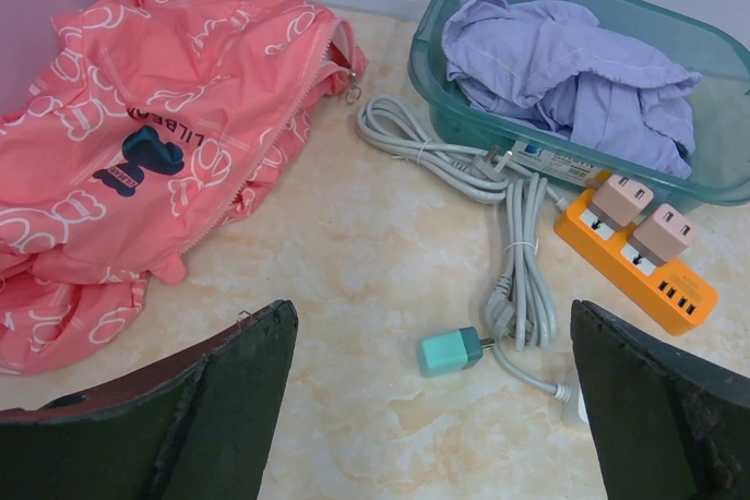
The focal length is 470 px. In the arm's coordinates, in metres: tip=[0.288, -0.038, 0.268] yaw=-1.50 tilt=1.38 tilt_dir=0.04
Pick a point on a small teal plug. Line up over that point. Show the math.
Small teal plug: pixel (452, 349)
Going straight down, the gripper lands at: (388, 432)
Error right in the picture ≈ 0.044 m
Error up in the picture ≈ 0.055 m
Picture right, in the arm's axes = (cos(yaw), sin(yaw)) = (cos(-1.50), sin(-1.50)) = (0.071, -0.997)
Picture up, in the arm's axes = (-sin(yaw), cos(yaw)) = (0.997, 0.071)
Move = error right · picture right + error up · picture up = 0.044 · (0.071, -0.997) + 0.055 · (0.997, 0.071) = (0.058, -0.040) m
Target = tip + move = (0.288, -0.038) + (0.058, -0.040) = (0.346, -0.078) m
Distance to move = √(0.058² + (-0.040)²) = 0.070 m
Lined up already (within 0.02 m)? 0.070 ≥ 0.02, so no
